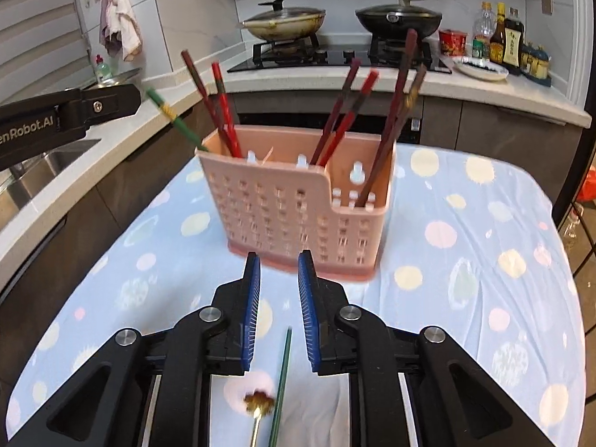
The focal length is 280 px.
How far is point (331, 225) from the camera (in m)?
0.248
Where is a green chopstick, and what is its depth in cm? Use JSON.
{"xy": [154, 95], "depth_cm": 22.5}
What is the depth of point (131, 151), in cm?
60.2
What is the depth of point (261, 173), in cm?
23.8
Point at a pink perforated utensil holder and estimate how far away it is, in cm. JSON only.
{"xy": [280, 206], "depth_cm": 25.5}
